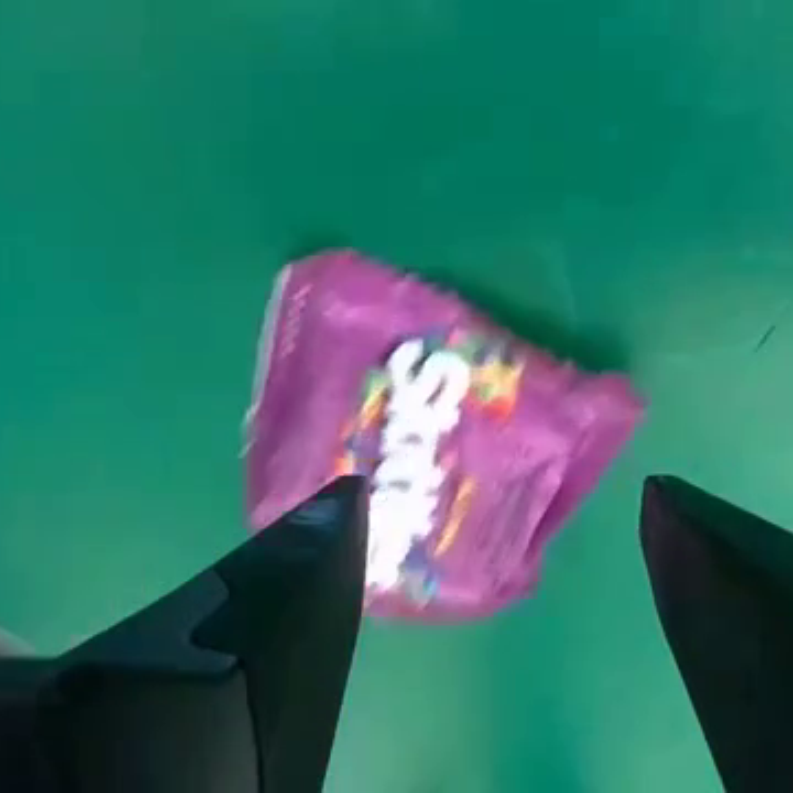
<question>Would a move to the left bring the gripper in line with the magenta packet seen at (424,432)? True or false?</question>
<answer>True.</answer>
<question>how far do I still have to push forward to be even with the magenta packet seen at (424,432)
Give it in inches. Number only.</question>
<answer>1.0</answer>
